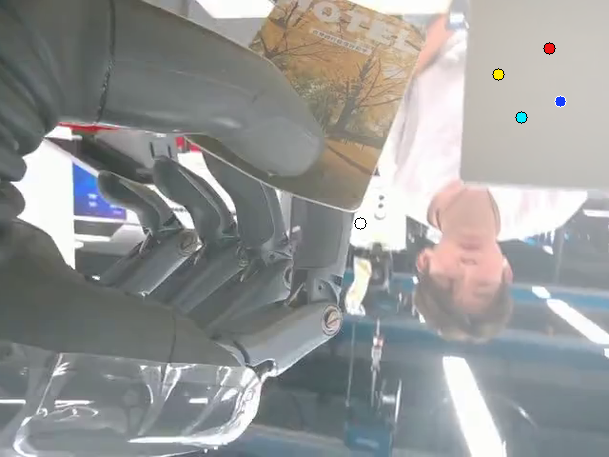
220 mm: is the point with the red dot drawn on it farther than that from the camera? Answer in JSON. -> {"result": true}
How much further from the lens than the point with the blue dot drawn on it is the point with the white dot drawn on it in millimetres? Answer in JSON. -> {"result_mm": 1876}
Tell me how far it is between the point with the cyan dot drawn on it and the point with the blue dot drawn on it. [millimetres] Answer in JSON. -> {"result_mm": 32}
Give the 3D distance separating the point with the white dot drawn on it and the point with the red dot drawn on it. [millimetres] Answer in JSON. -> {"result_mm": 1871}
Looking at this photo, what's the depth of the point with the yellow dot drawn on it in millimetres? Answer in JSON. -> {"result_mm": 332}
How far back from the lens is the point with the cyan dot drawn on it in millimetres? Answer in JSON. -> {"result_mm": 320}
